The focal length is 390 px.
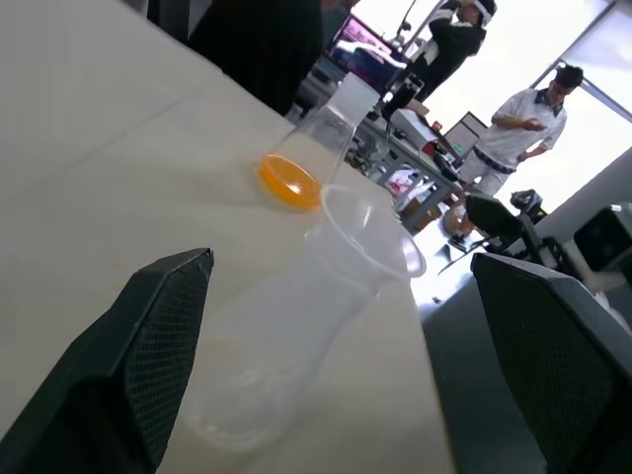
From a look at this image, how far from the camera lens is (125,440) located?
61 millimetres

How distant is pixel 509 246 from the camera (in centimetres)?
32.0

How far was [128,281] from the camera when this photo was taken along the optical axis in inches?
2.83

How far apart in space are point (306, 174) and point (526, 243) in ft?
0.872

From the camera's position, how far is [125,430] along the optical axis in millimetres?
60

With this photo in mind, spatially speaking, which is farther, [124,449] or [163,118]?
[163,118]

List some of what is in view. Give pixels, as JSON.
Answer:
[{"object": "larger flask", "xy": [307, 143]}]

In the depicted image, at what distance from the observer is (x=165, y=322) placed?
7.1 centimetres

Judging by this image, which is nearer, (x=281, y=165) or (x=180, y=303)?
(x=180, y=303)

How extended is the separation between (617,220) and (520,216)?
0.067 metres

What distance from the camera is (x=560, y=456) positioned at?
66 millimetres

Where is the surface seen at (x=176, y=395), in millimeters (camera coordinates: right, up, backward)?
(-28, -31, -77)

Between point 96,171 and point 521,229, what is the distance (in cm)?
33.8

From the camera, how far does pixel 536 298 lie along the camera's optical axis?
0.241 feet

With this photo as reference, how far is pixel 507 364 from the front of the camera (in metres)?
0.082

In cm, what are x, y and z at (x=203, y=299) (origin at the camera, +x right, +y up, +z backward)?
(-2.7, -1.5, -9.6)
